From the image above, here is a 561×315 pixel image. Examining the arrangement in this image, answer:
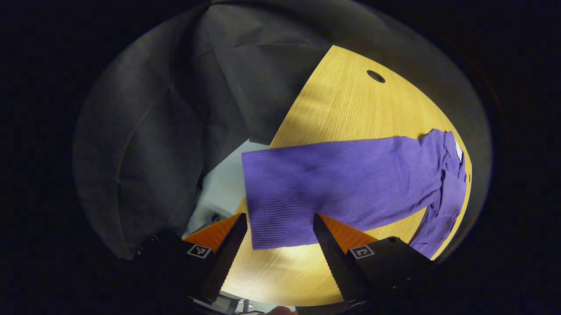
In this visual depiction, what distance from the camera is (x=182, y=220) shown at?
607 millimetres

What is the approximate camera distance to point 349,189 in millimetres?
159

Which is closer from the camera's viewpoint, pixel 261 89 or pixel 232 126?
pixel 261 89

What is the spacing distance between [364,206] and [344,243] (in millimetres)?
94

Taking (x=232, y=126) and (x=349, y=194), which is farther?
(x=232, y=126)

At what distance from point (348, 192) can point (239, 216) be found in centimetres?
13.1

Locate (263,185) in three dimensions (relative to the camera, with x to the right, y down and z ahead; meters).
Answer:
(-0.019, 0.032, 0.156)

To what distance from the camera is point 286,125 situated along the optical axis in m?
0.182

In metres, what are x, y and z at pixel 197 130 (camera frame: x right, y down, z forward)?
(-0.350, -0.144, 0.508)

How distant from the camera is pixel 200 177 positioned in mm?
764

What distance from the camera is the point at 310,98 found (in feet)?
0.651

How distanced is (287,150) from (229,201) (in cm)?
78.0

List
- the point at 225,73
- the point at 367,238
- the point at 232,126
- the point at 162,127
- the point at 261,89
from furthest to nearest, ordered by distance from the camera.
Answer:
the point at 232,126 > the point at 261,89 > the point at 225,73 > the point at 162,127 > the point at 367,238

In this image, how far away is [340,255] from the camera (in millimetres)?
68

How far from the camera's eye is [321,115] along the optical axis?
191 mm

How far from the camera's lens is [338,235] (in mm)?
92

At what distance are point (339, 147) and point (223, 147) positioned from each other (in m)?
0.744

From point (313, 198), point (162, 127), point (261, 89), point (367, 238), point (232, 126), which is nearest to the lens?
point (367, 238)

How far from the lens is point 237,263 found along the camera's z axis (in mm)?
133

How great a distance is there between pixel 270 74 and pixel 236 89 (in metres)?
0.169

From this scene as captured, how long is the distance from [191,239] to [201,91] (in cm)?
55.4

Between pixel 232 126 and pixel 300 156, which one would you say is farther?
pixel 232 126

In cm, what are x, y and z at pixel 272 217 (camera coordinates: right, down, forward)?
(-0.9, 7.3, 14.5)
